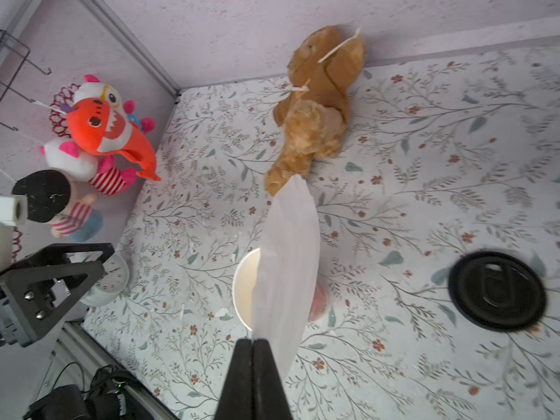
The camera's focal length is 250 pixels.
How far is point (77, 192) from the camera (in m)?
0.599
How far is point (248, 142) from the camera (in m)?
0.596
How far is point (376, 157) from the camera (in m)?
0.437
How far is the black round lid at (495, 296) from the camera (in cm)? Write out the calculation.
Actual size: about 9.0 cm
Endpoints: (487, 329), (506, 254)
Size in pixels = sqrt((506 - 487)^2 + (329 - 254)^2) = 77 px
Depth = focal length * actual size / size in pixels = 250 * 9.0 / 77 = 29.2 cm
